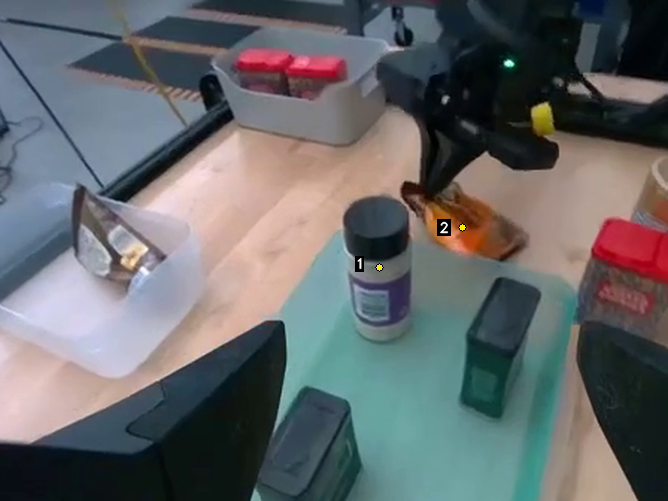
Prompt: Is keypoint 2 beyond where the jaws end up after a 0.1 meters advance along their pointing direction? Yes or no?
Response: yes

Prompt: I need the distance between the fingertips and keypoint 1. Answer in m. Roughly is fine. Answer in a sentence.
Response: It's 0.22 meters.

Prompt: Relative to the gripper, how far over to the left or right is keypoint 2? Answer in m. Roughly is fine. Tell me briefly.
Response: Should be 0.06 meters right.

